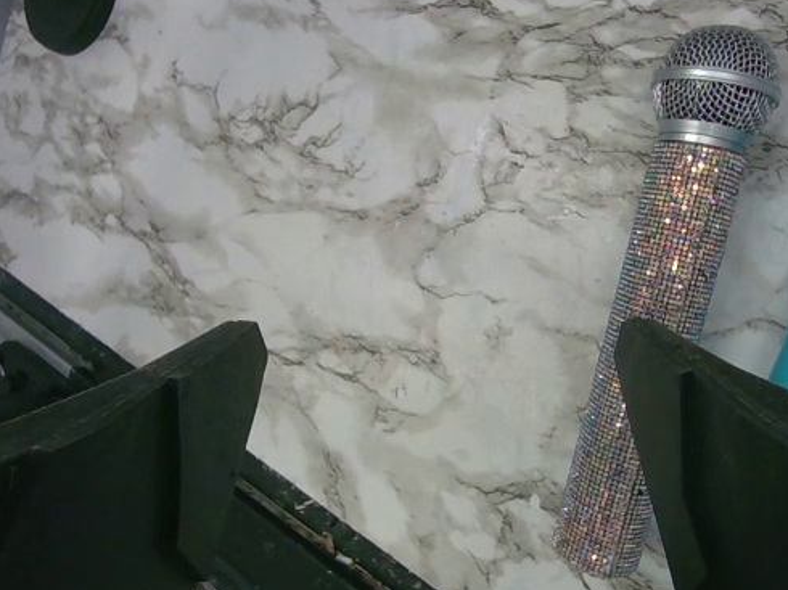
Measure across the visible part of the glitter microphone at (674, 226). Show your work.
Physical span ≈ 23.0 cm
Edges: (572, 564), (735, 27)
Span in the image = √((735 − 572)² + (564 − 27)²) = 561 px
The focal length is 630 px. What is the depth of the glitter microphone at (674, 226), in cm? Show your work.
Distance from the camera = focal length × physical span ÷ span in the image = 630 × 23.0 ÷ 561 = 25.8 cm
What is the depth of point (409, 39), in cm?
36.9
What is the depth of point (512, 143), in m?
0.334
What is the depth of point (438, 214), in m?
0.352
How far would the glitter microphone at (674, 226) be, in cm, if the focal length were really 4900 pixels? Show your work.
Distance from the camera = focal length × physical span ÷ span in the image = 4900 × 23.0 ÷ 561 = 200.9 cm
